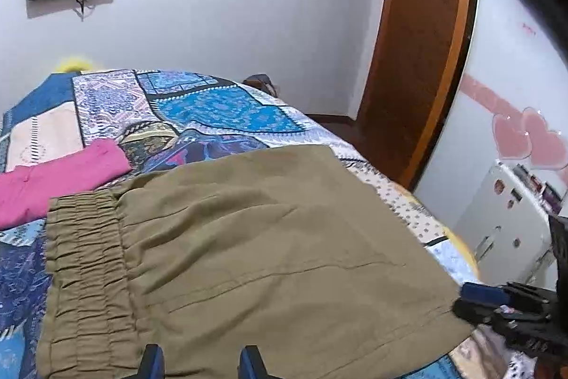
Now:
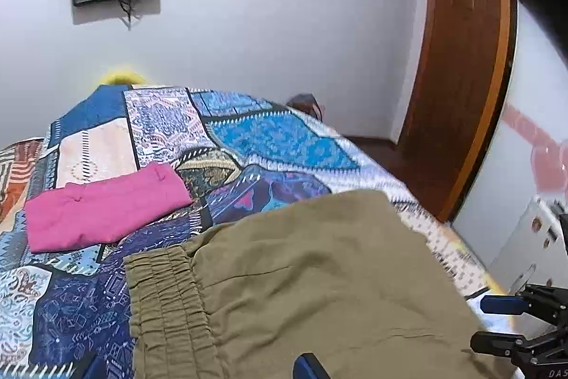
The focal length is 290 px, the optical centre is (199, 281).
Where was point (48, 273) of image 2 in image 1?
out of view
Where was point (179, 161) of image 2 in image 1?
[123, 136]
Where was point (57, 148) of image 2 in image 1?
[8, 136]
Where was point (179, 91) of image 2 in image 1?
[127, 73]
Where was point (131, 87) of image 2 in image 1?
[80, 73]
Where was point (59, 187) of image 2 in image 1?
[9, 171]
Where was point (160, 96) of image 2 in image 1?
[108, 79]
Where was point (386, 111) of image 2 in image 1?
[343, 89]
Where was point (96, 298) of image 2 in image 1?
[35, 261]
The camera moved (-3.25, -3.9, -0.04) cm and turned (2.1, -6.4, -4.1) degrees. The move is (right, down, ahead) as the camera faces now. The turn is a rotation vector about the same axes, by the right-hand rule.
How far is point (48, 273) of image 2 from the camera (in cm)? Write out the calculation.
In image 1: out of view, so can't triangulate
Depth: about 32.7 cm
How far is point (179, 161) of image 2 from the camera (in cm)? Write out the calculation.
In image 1: (123, 136)
Lens distortion: too large to triangulate
Depth: about 49.6 cm
